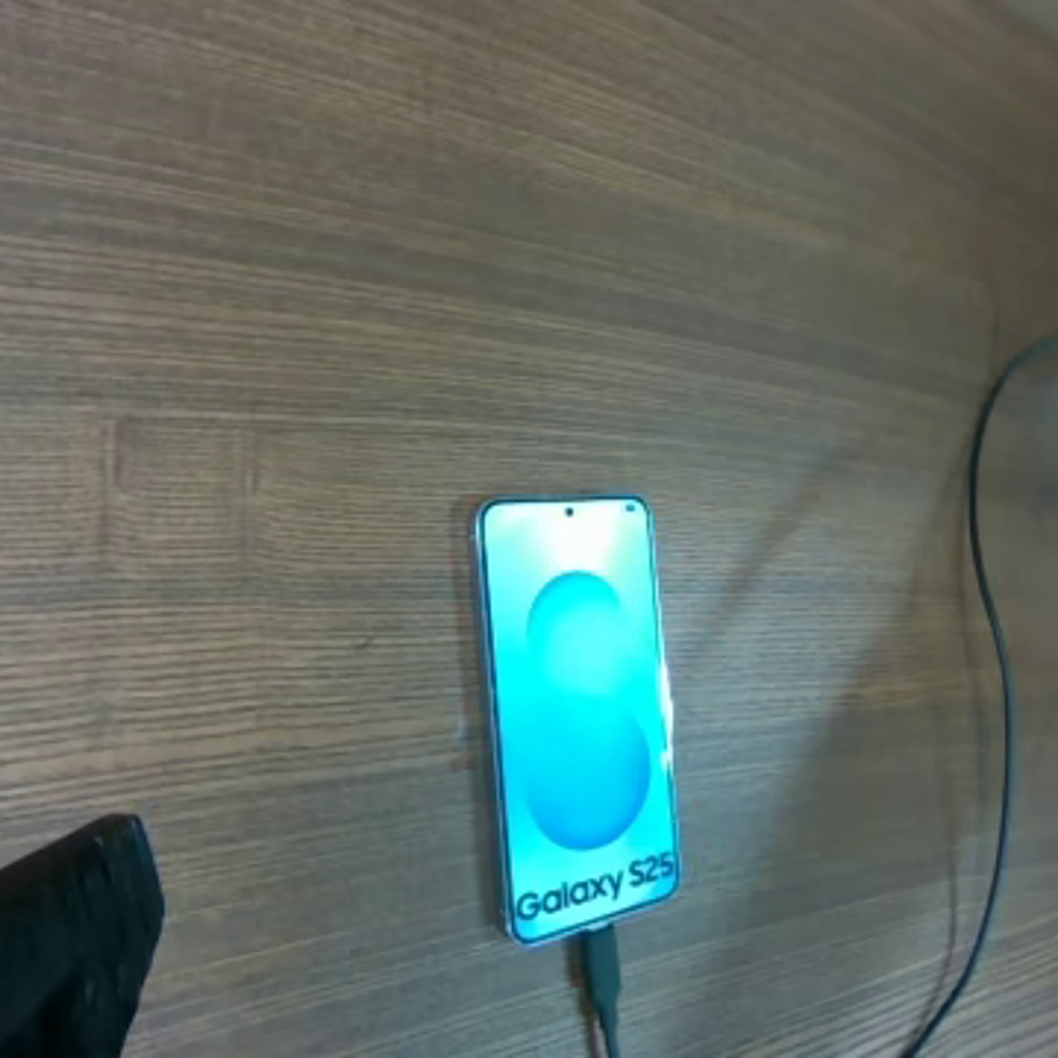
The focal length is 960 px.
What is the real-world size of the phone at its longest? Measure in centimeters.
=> approx. 14.4 cm
